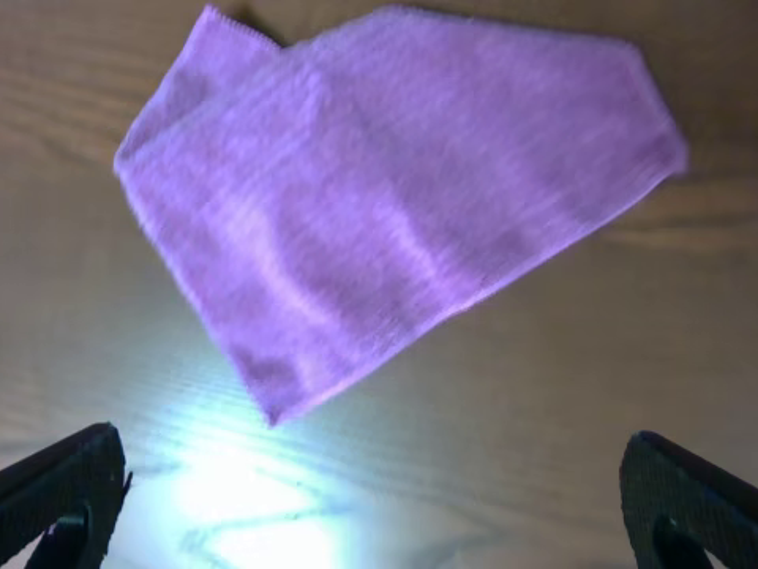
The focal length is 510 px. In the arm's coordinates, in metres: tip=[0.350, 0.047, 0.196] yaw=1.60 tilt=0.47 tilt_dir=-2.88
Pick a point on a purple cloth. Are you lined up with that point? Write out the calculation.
Purple cloth: at (363, 168)
Going straight down, the gripper lands at: (409, 350)
Error right in the picture ≈ -0.024 m
Error up in the picture ≈ 0.101 m
Picture right, in the arm's axes = (cos(yaw), sin(yaw)) = (cos(1.60), sin(1.60)) = (-0.029, 1.000)
Picture up, in the arm's axes = (-sin(yaw), cos(yaw)) = (-1.000, -0.029)
Move = error right × picture right + error up × picture up = -0.024 × (-0.029, 1.000) + 0.101 × (-1.000, -0.029) = (-0.100, -0.027) m
Goal = tip + move = (0.350, 0.047) + (-0.100, -0.027) = (0.250, 0.020) m
Length of the move = √((-0.100)² + (-0.027)²) = 0.104 m
Lined up (within 0.02 m)? 0.104 ≥ 0.02, so no
